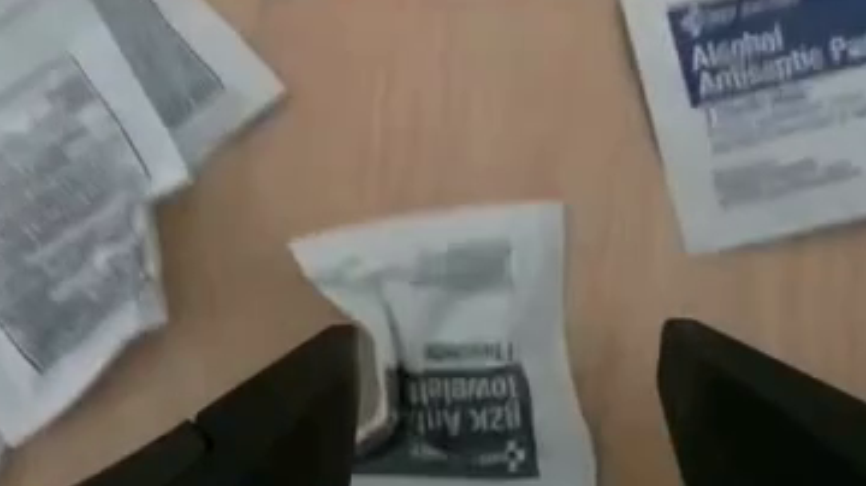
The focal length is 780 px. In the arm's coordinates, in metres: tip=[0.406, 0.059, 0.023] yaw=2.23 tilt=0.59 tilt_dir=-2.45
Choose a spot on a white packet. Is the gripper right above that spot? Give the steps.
White packet: at (441, 282)
Where the gripper would land: (500, 355)
Gap right in the picture ≈ -0.010 m
Gap up in the picture ≈ 0.012 m
Picture right, in the arm's axes = (cos(yaw), sin(yaw)) = (cos(2.23), sin(2.23)) = (-0.612, 0.790)
Picture up, in the arm's axes = (-sin(yaw), cos(yaw)) = (-0.790, -0.612)
Move = gap right · picture right + gap up · picture up = -0.010 · (-0.612, 0.790) + 0.012 · (-0.790, -0.612) = (-0.003, -0.015) m
Goal = tip + move = (0.406, 0.059) + (-0.003, -0.015) = (0.403, 0.044) m
Length of the move = √((-0.003)² + (-0.015)²) = 0.015 m
Lined up (within 0.02 m)? 0.015 < 0.02, so yes
